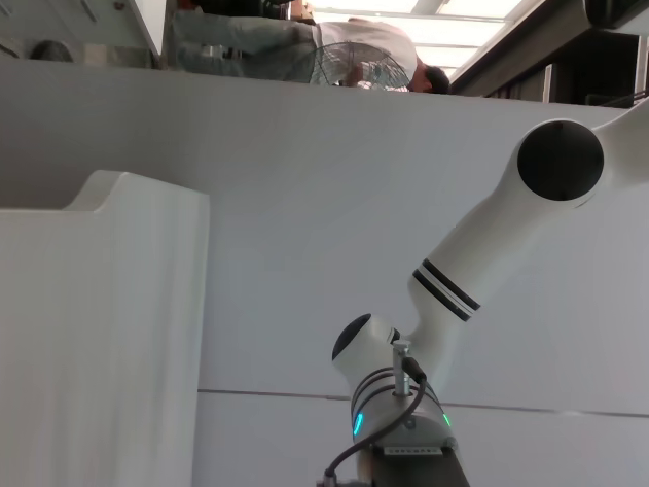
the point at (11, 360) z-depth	0.24 m
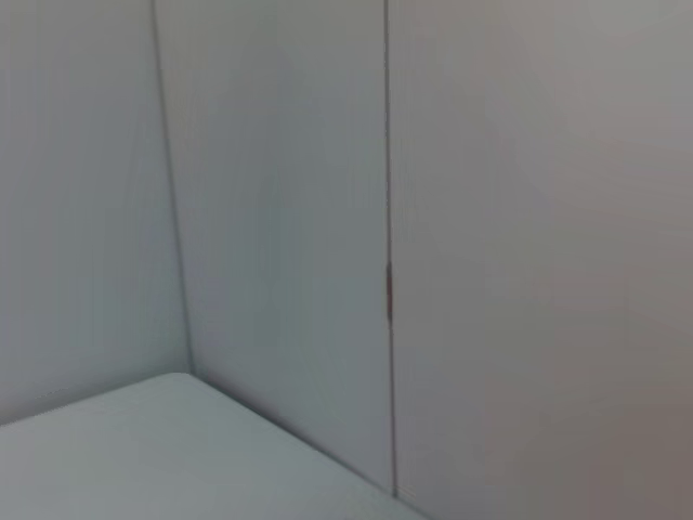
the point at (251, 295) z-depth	0.69 m
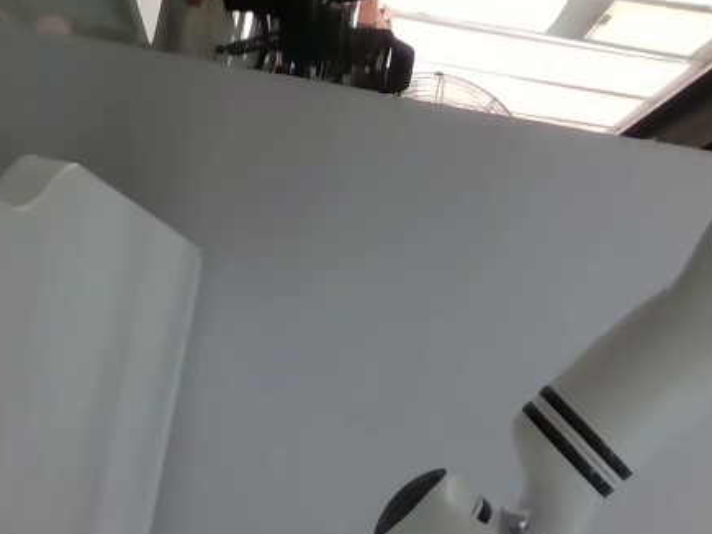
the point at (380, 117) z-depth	0.76 m
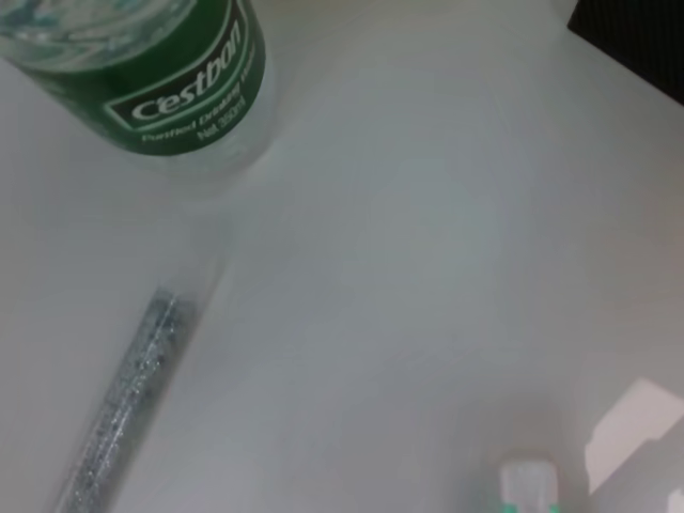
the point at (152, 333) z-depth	0.21 m
